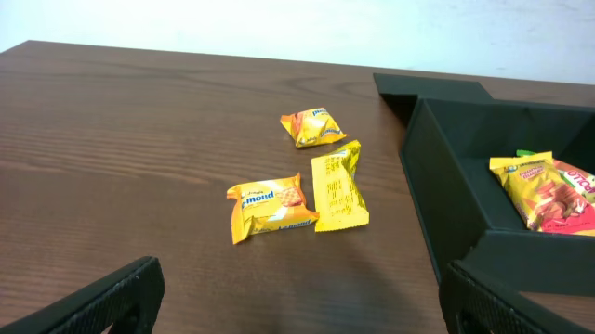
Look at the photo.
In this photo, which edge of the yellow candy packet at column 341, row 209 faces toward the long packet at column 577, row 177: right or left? right
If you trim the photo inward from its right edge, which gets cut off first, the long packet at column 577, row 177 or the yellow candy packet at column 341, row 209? the long packet
